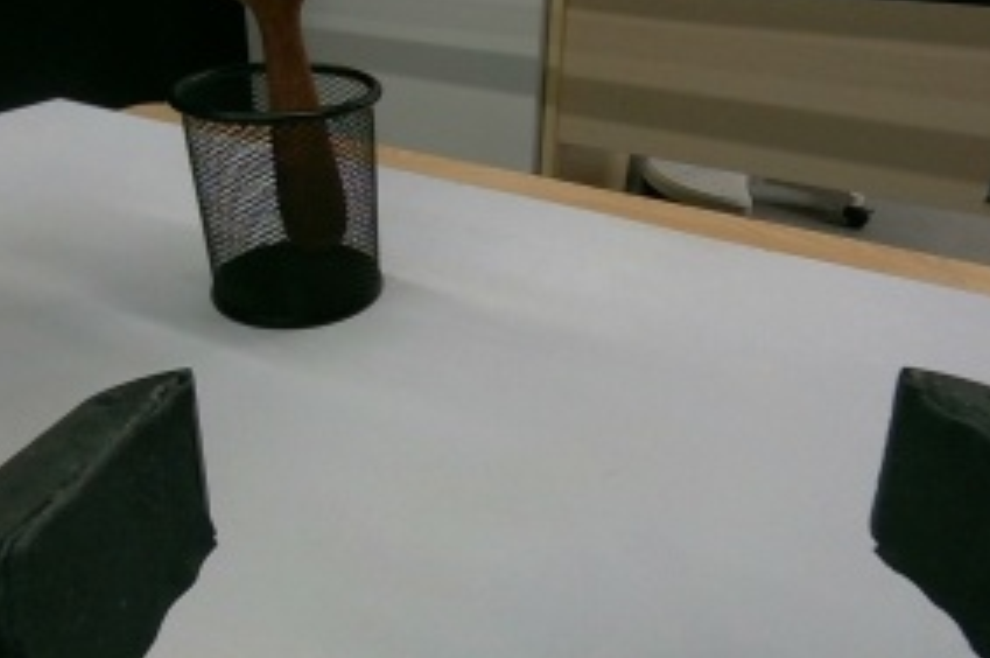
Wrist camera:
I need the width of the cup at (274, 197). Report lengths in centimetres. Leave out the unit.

7.6

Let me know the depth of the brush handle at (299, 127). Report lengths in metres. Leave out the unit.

0.298

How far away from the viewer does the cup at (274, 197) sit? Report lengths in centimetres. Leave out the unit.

31.1

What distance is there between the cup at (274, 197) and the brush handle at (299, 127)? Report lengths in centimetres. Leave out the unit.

3.1

